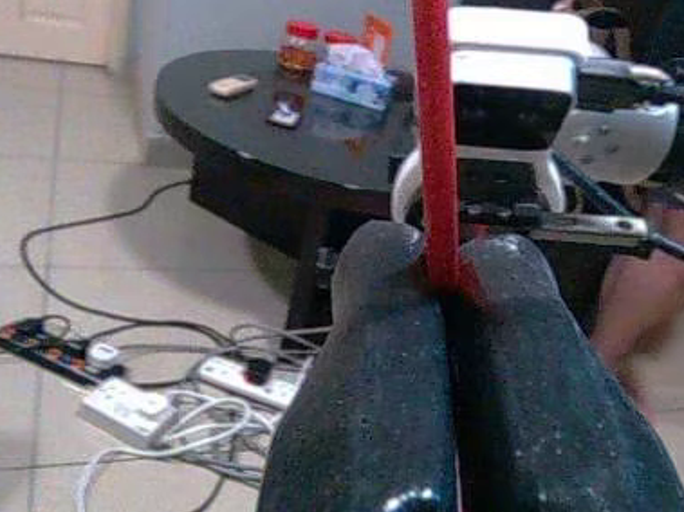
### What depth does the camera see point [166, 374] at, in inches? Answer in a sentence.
Looking through the camera, point [166, 374] is about 51.2 in away.

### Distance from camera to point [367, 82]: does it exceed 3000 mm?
Nope

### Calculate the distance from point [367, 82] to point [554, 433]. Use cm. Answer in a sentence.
The direct distance between point [367, 82] and point [554, 433] works out to 160.4 cm.

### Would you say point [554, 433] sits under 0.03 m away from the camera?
Nope

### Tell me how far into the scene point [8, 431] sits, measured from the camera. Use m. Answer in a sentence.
The estimated depth of point [8, 431] from the camera is 1.117 m.

